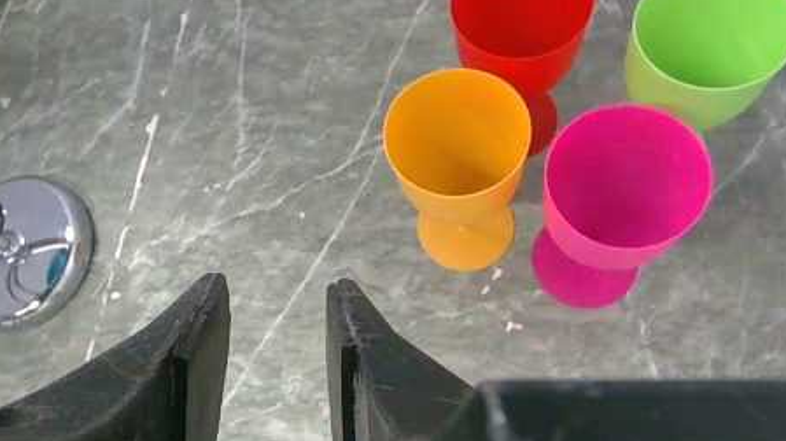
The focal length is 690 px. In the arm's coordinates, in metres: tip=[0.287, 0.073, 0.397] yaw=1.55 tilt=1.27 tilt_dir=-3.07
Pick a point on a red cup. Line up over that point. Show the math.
Red cup: at (522, 0)
Going straight down, the gripper lands at: (438, 417)
Gap right in the image ≈ 0.082 m
Gap up in the image ≈ 0.255 m
Image right, in the arm's axes = (cos(yaw), sin(yaw)) = (cos(1.55), sin(1.55)) = (0.021, 1.000)
Image up, in the arm's axes = (-sin(yaw), cos(yaw)) = (-1.000, 0.021)
Move = gap right * image right + gap up * image up = 0.082 * (0.021, 1.000) + 0.255 * (-1.000, 0.021) = (-0.253, 0.087) m
New position = tip + move = (0.287, 0.073) + (-0.253, 0.087) = (0.034, 0.160) m
Distance to move = sqrt((-0.253)^2 + 0.087^2) = 0.268 m
Lined up already (within 0.02 m)? 0.268 >= 0.02, so no
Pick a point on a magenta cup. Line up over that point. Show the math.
Magenta cup: at (627, 174)
Going straight down, the gripper lands at: (438, 417)
Gap right in the image ≈ 0.130 m
Gap up in the image ≈ 0.131 m
Image right, in the arm's axes = (cos(yaw), sin(yaw)) = (cos(1.55), sin(1.55)) = (0.021, 1.000)
Image up, in the arm's axes = (-sin(yaw), cos(yaw)) = (-1.000, 0.021)
Move = gap right * image right + gap up * image up = 0.130 * (0.021, 1.000) + 0.131 * (-1.000, 0.021) = (-0.128, 0.133) m
New position = tip + move = (0.287, 0.073) + (-0.128, 0.133) = (0.159, 0.206) m
Distance to move = sqrt((-0.128)^2 + 0.133^2) = 0.185 m
Lined up already (within 0.02 m)? 0.185 >= 0.02, so no
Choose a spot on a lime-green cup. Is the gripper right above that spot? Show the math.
Lime-green cup: at (716, 25)
Going straight down, the gripper lands at: (438, 417)
Gap right in the image ≈ 0.194 m
Gap up in the image ≈ 0.219 m
Image right, in the arm's axes = (cos(yaw), sin(yaw)) = (cos(1.55), sin(1.55)) = (0.021, 1.000)
Image up, in the arm's axes = (-sin(yaw), cos(yaw)) = (-1.000, 0.021)
Move = gap right * image right + gap up * image up = 0.194 * (0.021, 1.000) + 0.219 * (-1.000, 0.021) = (-0.215, 0.199) m
New position = tip + move = (0.287, 0.073) + (-0.215, 0.199) = (0.072, 0.272) m
Distance to move = sqrt((-0.215)^2 + 0.199^2) = 0.293 m
Lined up (within 0.02 m)? 0.293 >= 0.02, so no
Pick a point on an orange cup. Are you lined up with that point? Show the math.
Orange cup: at (459, 123)
Going straight down, the gripper lands at: (438, 417)
Gap right in the image ≈ 0.034 m
Gap up in the image ≈ 0.172 m
Image right, in the arm's axes = (cos(yaw), sin(yaw)) = (cos(1.55), sin(1.55)) = (0.021, 1.000)
Image up, in the arm's axes = (-sin(yaw), cos(yaw)) = (-1.000, 0.021)
Move = gap right * image right + gap up * image up = 0.034 * (0.021, 1.000) + 0.172 * (-1.000, 0.021) = (-0.171, 0.038) m
New position = tip + move = (0.287, 0.073) + (-0.171, 0.038) = (0.116, 0.111) m
Distance to move = sqrt((-0.171)^2 + 0.038^2) = 0.175 m
Lined up (within 0.02 m)? 0.175 >= 0.02, so no
